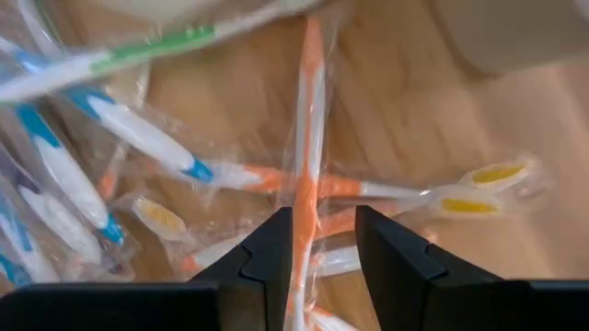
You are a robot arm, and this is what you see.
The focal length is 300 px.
* **the orange toothbrush at (x=306, y=138) L-R distance from jaws (mm):** 8 to the left
* **approach-axis distance from the gripper tips to the orange toothbrush at (x=306, y=138) (mm):** 50
